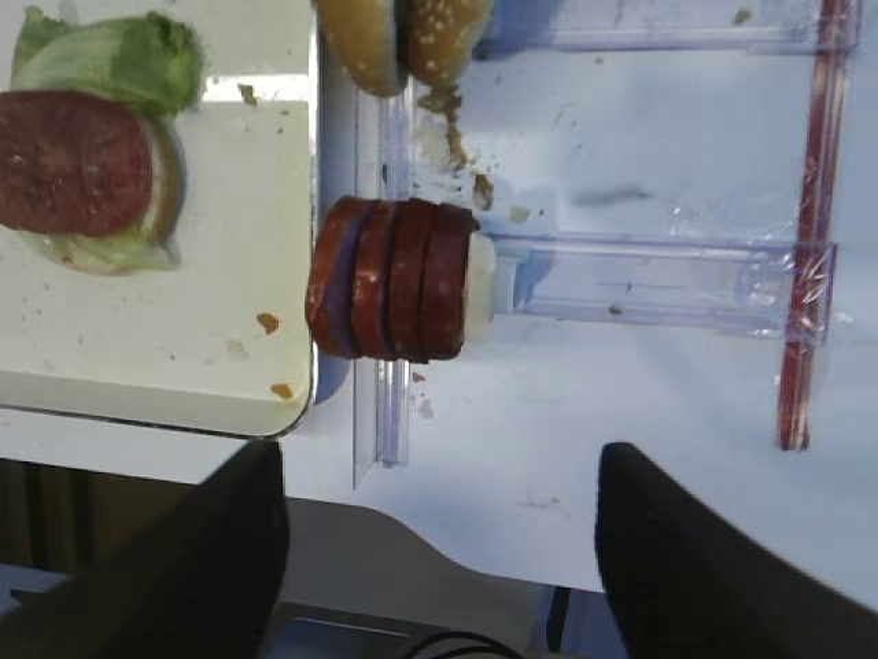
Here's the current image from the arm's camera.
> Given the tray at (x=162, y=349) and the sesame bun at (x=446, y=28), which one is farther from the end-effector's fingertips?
The tray
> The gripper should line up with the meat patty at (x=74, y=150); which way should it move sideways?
Left
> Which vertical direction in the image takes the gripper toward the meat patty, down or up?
Up
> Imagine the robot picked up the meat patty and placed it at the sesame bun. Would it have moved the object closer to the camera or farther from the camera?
Closer
